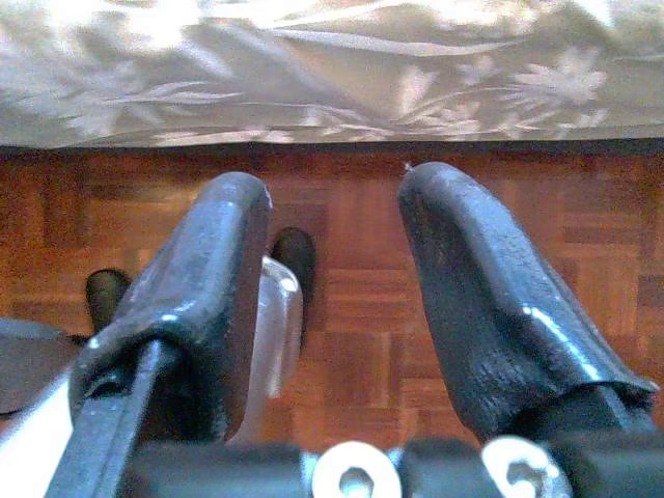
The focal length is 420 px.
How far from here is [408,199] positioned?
0.313 ft

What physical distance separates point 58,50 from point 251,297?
1.101 ft

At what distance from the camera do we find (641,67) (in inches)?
13.76

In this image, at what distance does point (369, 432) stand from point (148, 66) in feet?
2.12

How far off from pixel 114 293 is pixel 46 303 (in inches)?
5.64

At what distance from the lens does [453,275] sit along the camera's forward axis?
0.236 feet

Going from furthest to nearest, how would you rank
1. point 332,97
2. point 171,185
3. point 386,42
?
point 171,185 > point 332,97 > point 386,42

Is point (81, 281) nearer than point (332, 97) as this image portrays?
No

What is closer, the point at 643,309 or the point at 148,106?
the point at 148,106

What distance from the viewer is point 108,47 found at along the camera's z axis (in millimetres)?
304

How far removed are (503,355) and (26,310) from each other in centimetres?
83.5

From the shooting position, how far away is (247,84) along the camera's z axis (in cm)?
35.6

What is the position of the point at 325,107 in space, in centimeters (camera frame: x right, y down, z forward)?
(-0.2, -13.4, 40.6)

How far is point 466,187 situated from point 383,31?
10.39 inches

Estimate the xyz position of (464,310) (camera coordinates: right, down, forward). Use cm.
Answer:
(2.3, 1.1, 6.8)

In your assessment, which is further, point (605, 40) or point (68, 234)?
point (68, 234)

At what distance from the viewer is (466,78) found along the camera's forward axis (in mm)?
359

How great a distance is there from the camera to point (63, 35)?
29.5cm

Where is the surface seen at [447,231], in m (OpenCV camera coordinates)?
(0.021, -0.002, 0.074)

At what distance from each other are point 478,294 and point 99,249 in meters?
0.74

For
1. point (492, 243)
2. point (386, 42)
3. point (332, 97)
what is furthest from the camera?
point (332, 97)

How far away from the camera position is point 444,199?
7.6cm

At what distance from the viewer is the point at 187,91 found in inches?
14.45
